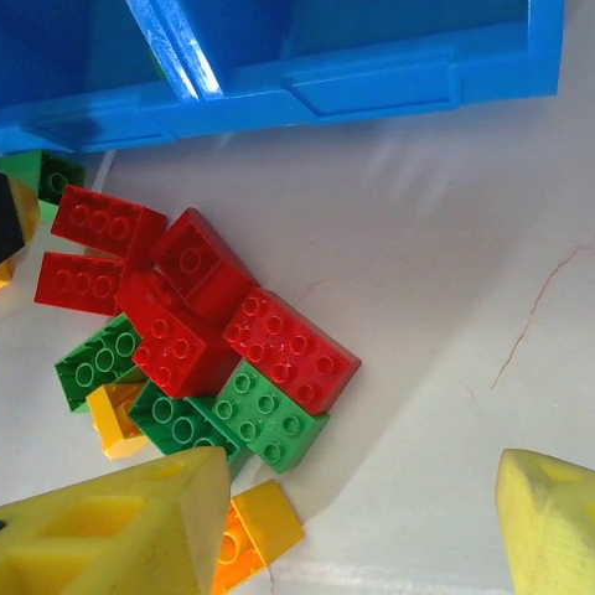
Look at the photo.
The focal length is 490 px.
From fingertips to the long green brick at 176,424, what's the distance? around 0.179 metres
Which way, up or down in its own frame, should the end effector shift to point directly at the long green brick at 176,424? down
